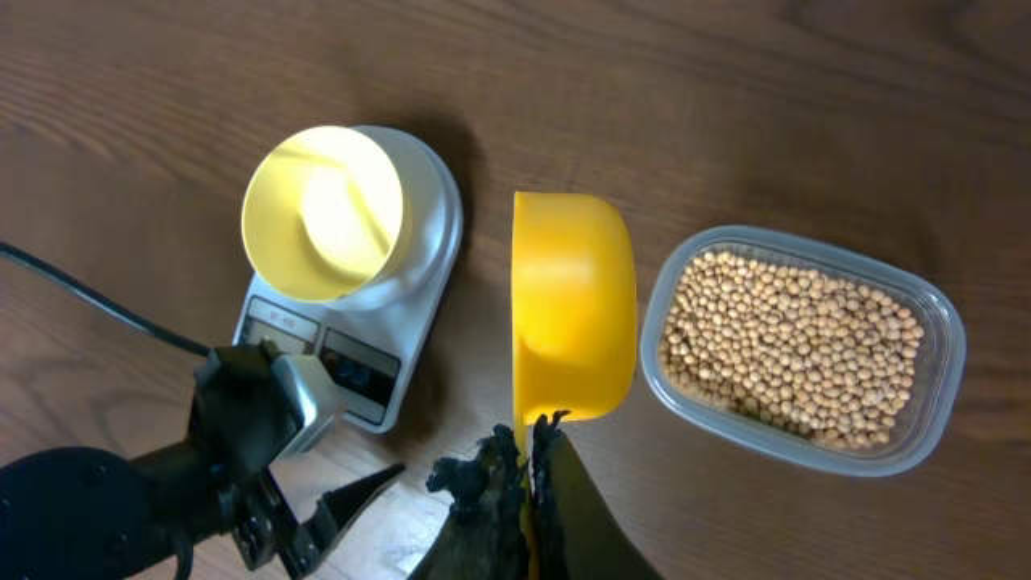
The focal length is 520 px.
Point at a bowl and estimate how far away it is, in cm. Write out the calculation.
Location: (778, 248)
Endpoints: (767, 454), (835, 248)
Size in pixels = √((835 − 767)² + (454 − 248)²) = 217 px
True size ≈ 12.3 cm
Depth = focal length × true size / size in pixels = 520 × 12.3 / 217 = 29.5 cm
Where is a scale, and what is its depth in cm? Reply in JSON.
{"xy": [363, 331], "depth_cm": 39.5}
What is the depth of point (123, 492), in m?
0.20
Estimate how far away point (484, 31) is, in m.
0.43
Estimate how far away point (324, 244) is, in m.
0.39
